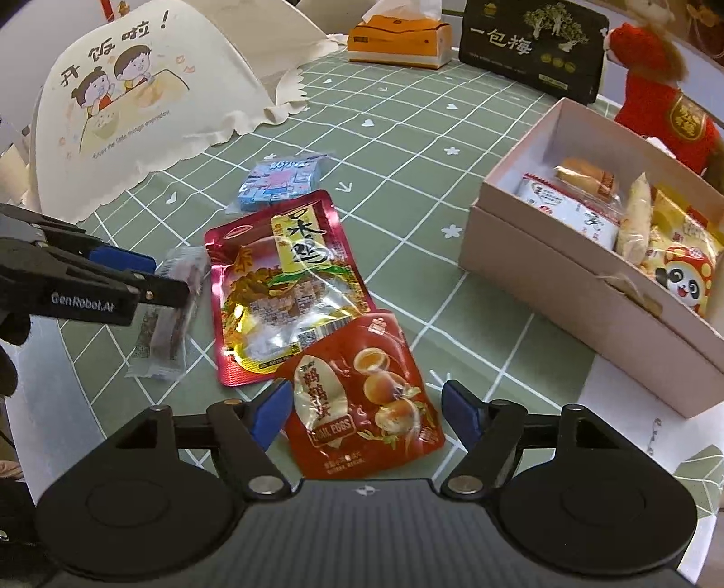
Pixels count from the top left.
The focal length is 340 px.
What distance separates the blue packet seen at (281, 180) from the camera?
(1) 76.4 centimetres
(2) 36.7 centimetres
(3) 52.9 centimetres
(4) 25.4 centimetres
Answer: (4)
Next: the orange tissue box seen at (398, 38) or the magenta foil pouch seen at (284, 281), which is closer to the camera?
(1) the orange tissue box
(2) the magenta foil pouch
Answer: (2)
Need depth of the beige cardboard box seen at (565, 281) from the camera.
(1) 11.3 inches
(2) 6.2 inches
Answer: (2)
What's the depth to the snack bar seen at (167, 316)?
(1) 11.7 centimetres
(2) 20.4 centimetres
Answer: (2)
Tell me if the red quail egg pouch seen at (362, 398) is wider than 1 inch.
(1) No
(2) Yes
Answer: (2)
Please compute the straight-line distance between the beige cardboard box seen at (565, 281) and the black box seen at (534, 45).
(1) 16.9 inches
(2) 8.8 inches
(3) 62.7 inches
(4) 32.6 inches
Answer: (1)
